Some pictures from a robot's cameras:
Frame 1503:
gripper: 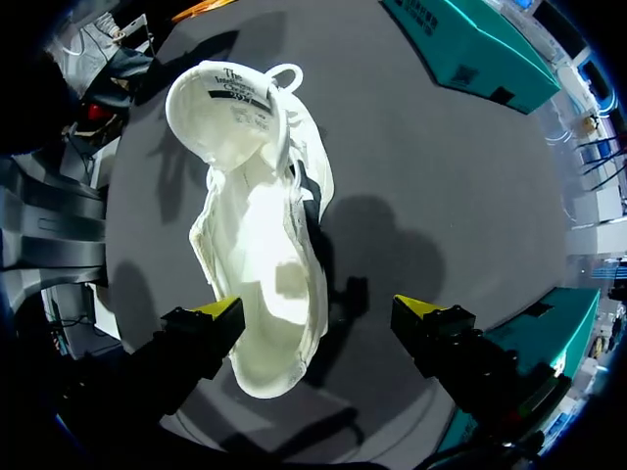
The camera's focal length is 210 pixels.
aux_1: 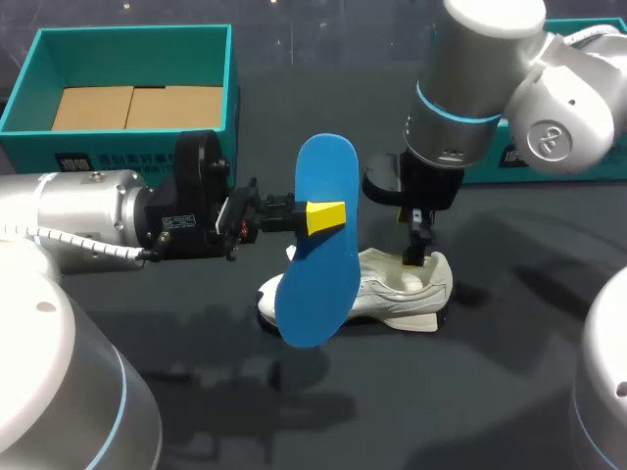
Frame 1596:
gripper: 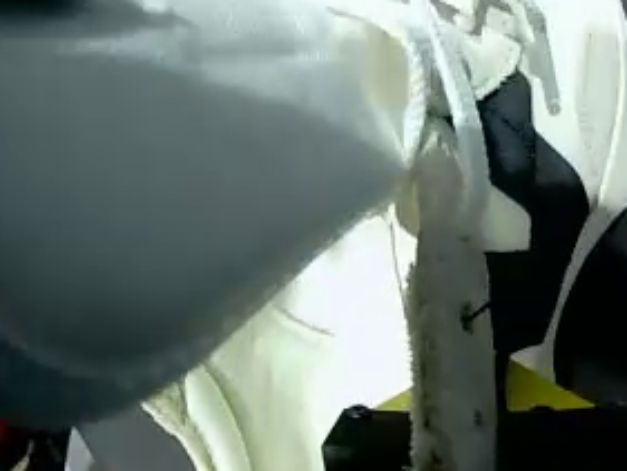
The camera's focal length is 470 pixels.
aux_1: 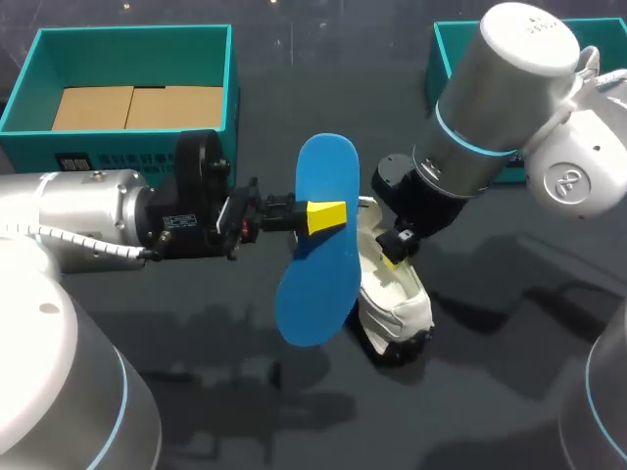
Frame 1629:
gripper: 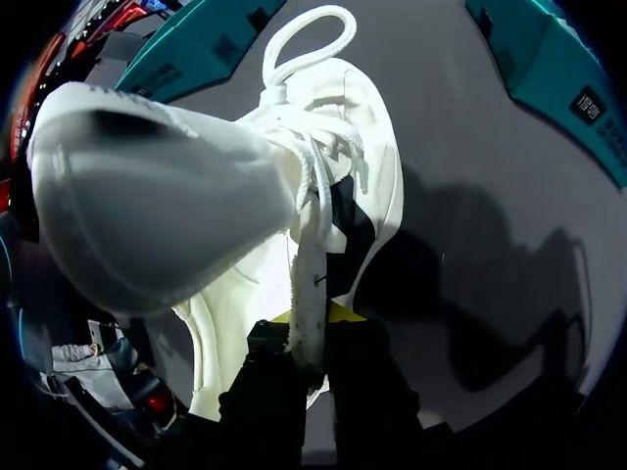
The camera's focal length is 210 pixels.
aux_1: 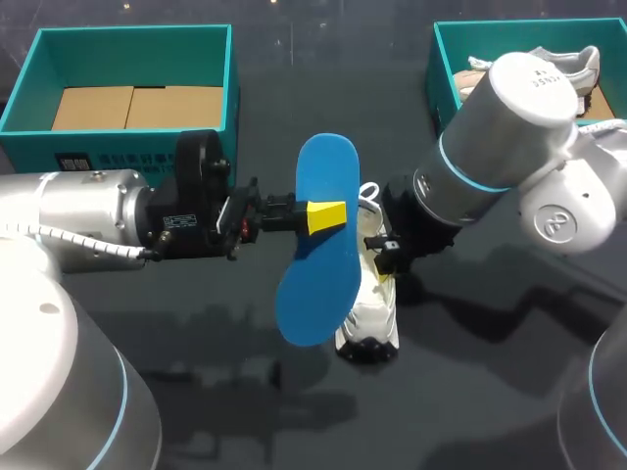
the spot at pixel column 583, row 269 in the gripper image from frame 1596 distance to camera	18.4 cm.
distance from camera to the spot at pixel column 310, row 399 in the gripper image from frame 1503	20.2 cm.
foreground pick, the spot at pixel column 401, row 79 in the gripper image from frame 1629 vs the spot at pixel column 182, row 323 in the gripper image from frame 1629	The spot at pixel column 401, row 79 in the gripper image from frame 1629.
